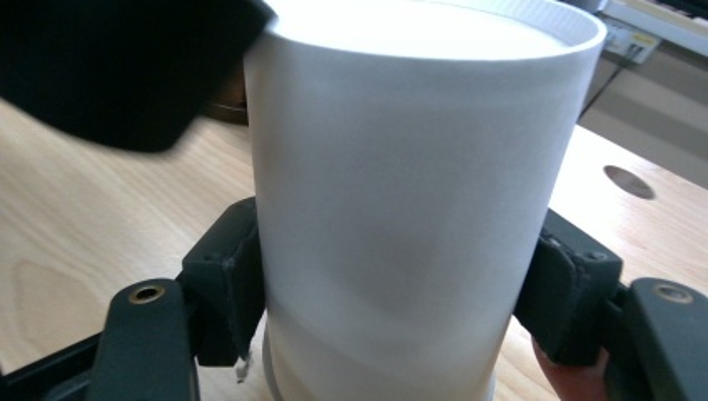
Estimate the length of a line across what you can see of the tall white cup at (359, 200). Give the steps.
Actual span ≈ 5.1 cm
Edges: (257, 200), (548, 200)
Span in the image = 548 − 257 = 291 px
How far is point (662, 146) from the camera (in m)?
1.202
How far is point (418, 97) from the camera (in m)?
0.043
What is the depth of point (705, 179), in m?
1.175
